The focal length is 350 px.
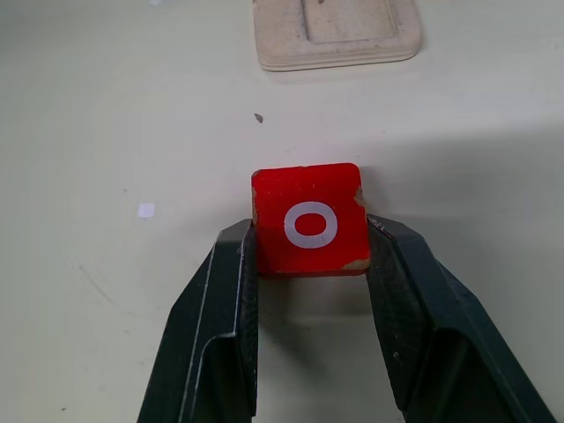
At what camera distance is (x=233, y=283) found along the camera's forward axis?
0.222 feet

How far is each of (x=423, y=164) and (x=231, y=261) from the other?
0.247ft

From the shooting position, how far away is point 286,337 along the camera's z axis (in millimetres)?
97

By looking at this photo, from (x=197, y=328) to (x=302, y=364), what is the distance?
0.04 m

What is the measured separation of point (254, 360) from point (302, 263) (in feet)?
0.09

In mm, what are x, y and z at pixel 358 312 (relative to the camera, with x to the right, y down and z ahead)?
(23, 29, 99)

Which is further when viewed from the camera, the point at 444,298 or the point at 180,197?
the point at 180,197

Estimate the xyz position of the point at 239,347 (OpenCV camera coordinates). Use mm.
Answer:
(-7, 24, 61)

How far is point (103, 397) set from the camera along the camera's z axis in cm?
9.4

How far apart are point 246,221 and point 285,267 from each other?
0.052 ft

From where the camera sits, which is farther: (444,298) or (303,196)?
(303,196)

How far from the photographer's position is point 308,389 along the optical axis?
0.293 ft

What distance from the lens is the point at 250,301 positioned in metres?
0.07

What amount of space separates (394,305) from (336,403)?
0.03 meters

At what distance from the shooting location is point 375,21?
131mm

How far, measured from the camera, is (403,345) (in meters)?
0.07

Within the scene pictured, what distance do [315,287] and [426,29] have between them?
0.11 m

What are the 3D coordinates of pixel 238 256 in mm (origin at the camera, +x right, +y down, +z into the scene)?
(-8, 10, 74)

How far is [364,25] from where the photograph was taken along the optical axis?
0.428 feet

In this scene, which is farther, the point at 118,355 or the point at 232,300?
the point at 118,355

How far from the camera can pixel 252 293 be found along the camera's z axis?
7.5cm
